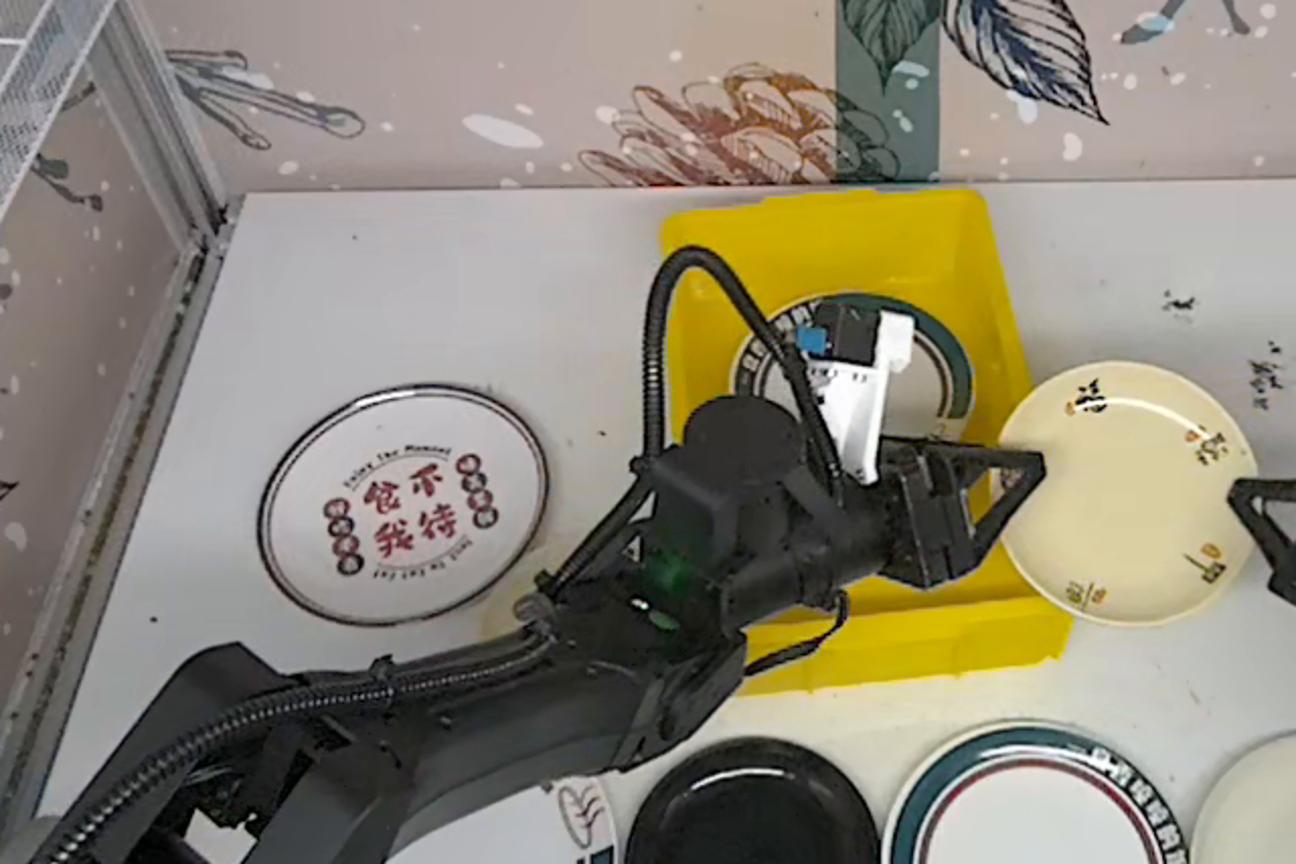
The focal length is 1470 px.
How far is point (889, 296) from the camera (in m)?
1.16
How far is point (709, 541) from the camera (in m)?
0.66
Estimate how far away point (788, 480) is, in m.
0.67
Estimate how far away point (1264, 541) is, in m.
0.80
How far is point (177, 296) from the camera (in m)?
1.26
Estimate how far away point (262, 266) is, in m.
1.24
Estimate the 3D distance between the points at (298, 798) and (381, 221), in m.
0.85
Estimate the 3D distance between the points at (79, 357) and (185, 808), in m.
0.75
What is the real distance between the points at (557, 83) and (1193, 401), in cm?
62.3
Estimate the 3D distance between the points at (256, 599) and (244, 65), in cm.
45.6
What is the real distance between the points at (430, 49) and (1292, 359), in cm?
72.6
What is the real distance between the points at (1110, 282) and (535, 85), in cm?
50.0
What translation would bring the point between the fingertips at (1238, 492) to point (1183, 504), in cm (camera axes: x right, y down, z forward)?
-2.9, 0.8, 0.9
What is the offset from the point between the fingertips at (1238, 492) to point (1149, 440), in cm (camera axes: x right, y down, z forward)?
-4.6, -2.8, 1.8
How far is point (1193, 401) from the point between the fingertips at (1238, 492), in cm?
5.7
